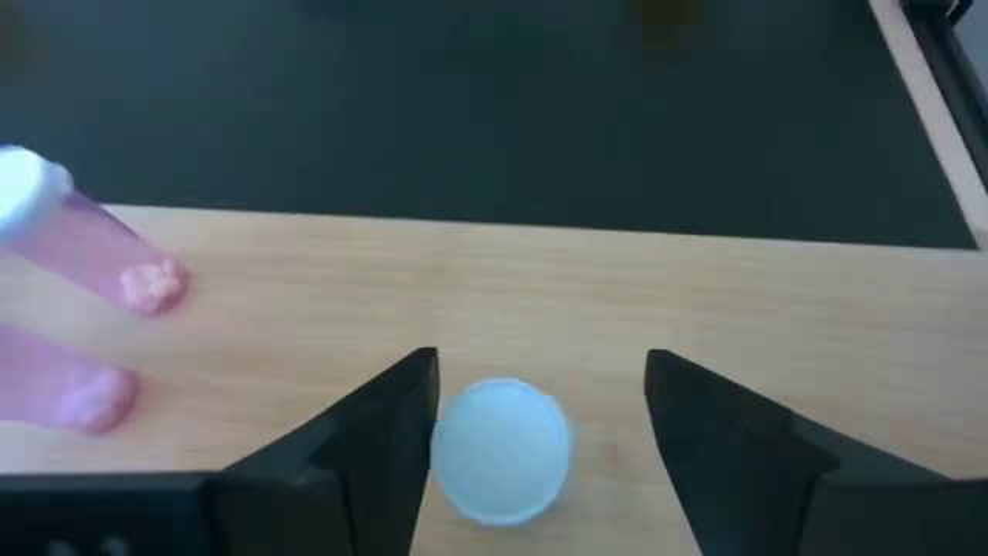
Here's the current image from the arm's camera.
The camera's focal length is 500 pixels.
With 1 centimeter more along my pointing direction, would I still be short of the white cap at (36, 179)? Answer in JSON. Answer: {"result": true}
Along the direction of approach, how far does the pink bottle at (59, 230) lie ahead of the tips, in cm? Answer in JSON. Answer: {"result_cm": 3.5}
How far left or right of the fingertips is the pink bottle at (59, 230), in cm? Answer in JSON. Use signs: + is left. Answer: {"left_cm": 13.0}
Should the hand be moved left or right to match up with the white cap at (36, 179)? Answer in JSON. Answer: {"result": "left"}
